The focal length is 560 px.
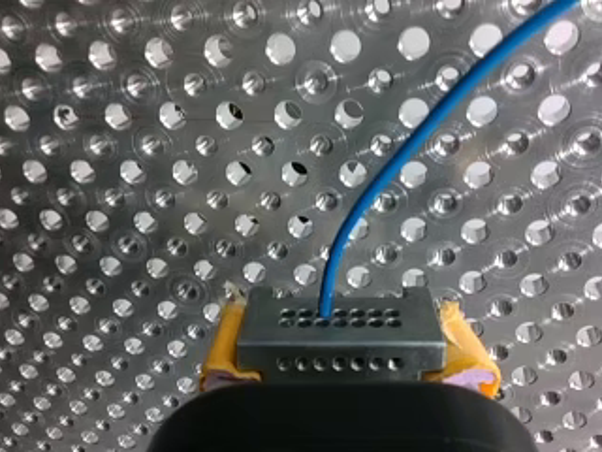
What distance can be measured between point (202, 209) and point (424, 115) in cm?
8.6

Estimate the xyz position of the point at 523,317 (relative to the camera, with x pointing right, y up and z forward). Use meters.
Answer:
(0.079, -0.032, 0.196)

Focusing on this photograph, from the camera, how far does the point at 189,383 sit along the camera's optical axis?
9.89 inches

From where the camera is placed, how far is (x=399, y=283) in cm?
20.2

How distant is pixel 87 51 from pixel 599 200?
0.169 meters

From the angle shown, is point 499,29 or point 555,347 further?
point 555,347

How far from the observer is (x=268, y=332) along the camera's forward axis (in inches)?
4.68

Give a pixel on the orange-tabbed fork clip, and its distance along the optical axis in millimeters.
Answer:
(226, 347), 123 millimeters

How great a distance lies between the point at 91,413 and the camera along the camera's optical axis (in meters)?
0.276

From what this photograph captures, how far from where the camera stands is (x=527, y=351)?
0.202m

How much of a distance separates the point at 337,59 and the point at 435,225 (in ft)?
0.205

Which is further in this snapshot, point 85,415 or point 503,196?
point 85,415

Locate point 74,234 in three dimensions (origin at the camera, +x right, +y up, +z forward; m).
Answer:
(-0.089, -0.003, 0.228)

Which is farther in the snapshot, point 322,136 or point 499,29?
point 322,136

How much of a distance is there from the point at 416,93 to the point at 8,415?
0.845ft

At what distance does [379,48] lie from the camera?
16.7cm

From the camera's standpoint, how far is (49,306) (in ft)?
0.817

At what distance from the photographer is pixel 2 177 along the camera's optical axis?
0.731 feet
